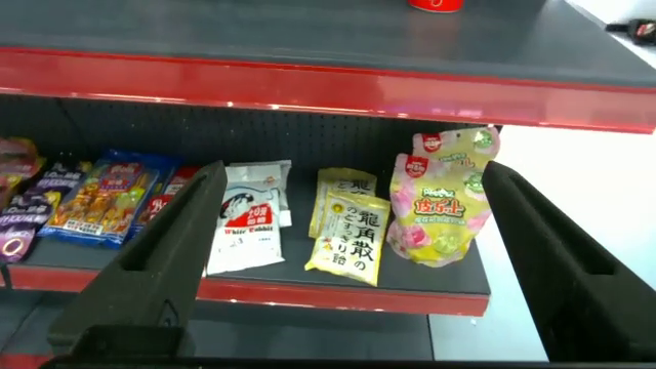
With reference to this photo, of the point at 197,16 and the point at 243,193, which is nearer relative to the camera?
the point at 197,16

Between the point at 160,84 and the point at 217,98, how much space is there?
5.2cm

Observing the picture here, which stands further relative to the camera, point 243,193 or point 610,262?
point 243,193

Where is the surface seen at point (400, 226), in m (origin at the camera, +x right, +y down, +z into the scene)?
(0.128, 0.075, 0.616)

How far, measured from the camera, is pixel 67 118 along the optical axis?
0.731 metres

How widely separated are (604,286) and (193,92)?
1.020 feet

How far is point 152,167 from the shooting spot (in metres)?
0.746

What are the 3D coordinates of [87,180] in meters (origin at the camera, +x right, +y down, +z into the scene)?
(-0.510, -0.008, 0.712)

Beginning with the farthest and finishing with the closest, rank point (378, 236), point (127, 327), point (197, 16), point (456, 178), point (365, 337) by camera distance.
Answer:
point (365, 337) > point (378, 236) > point (456, 178) > point (197, 16) > point (127, 327)

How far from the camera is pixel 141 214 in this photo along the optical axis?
26.67 inches

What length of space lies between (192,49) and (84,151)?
0.674 metres

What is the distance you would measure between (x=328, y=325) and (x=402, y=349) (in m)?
0.211

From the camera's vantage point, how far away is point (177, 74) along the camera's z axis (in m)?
0.298

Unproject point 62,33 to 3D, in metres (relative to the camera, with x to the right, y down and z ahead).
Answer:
(-0.251, -0.142, 0.317)

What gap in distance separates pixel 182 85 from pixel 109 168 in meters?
0.559

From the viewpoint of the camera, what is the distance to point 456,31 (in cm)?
36.2

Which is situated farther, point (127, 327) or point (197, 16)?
point (197, 16)

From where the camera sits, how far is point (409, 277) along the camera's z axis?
629 millimetres

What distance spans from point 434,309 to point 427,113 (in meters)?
0.445

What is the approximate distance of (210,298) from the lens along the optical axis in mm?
622

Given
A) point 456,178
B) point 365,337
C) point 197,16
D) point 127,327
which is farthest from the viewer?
point 365,337

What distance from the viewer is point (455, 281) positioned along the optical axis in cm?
63.0

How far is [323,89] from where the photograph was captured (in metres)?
0.299
